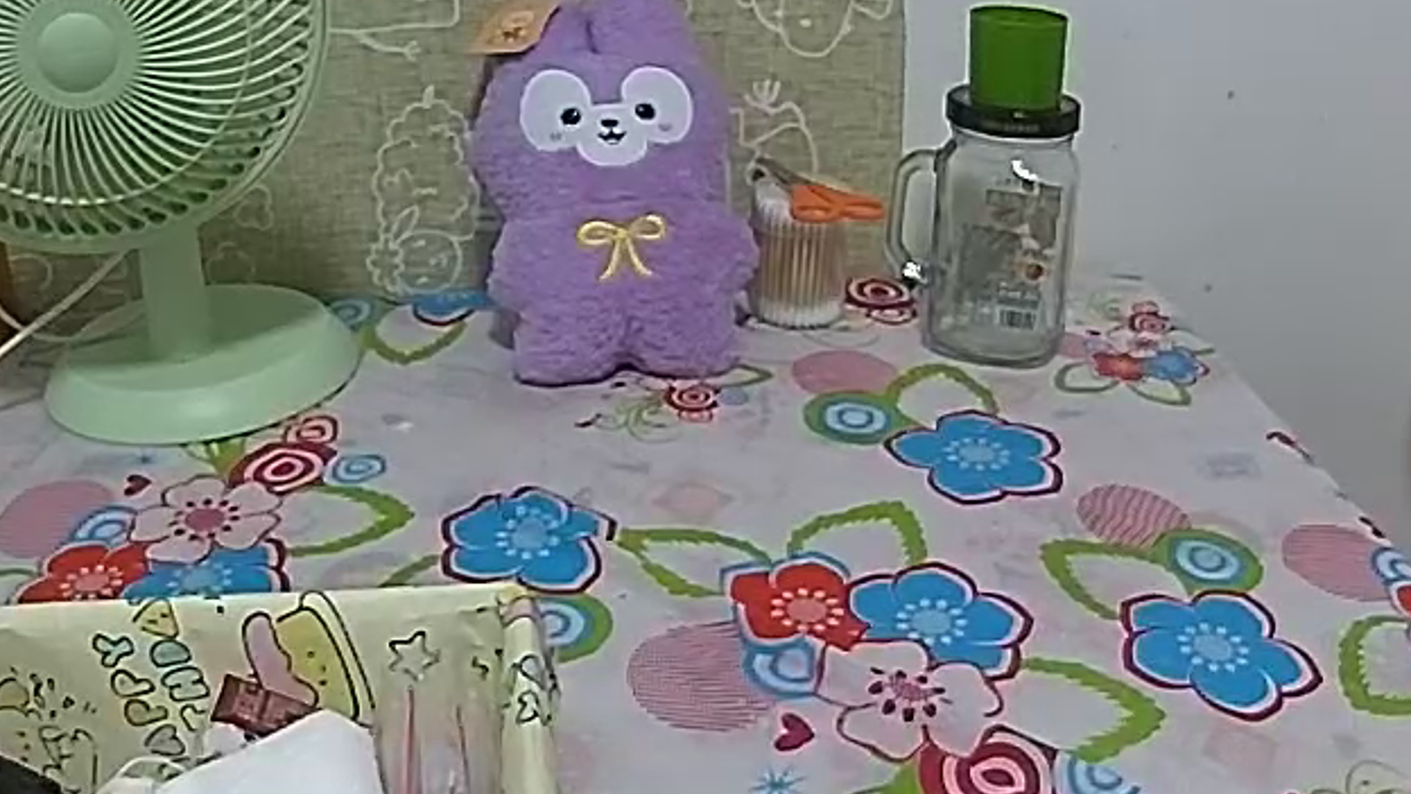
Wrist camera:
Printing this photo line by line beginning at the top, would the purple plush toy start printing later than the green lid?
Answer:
yes
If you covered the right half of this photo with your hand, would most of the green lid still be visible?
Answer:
no
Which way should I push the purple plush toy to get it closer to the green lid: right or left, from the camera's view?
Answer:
right
